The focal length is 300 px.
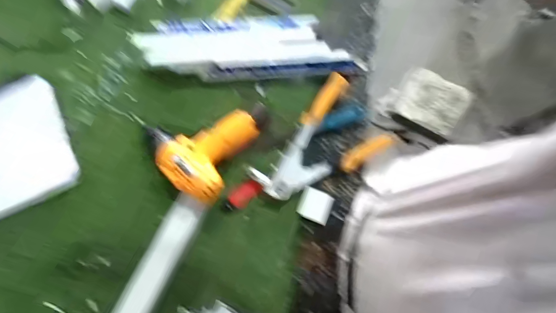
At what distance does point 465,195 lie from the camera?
0.813 ft

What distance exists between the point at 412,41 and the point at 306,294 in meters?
1.261

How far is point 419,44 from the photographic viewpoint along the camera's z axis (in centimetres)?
135.3

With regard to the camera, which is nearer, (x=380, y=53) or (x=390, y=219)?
(x=390, y=219)

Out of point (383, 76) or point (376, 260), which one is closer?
point (376, 260)

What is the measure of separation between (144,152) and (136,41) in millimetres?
204

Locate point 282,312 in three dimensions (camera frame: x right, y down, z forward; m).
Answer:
(0.006, 0.251, 0.483)

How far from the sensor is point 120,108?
0.574m

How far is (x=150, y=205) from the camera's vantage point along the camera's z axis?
20.85 inches

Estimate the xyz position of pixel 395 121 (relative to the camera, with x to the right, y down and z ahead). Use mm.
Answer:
(582, -175, 1479)

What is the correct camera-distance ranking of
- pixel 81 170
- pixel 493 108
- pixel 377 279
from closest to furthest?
pixel 377 279 → pixel 81 170 → pixel 493 108

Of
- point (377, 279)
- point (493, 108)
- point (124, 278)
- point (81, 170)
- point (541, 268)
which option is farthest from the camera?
point (493, 108)

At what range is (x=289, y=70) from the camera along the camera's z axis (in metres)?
0.562

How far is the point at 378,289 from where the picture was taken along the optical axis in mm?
314

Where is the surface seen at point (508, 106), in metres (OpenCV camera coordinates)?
(1.061, -0.231, 1.377)

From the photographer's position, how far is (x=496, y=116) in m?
1.340

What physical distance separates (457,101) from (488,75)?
0.166m

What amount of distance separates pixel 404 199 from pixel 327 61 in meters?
0.323

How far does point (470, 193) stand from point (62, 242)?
2.015ft

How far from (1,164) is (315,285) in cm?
63.0

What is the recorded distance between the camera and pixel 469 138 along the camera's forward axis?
139.9 centimetres

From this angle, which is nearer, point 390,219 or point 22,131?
point 390,219

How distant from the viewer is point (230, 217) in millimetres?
517
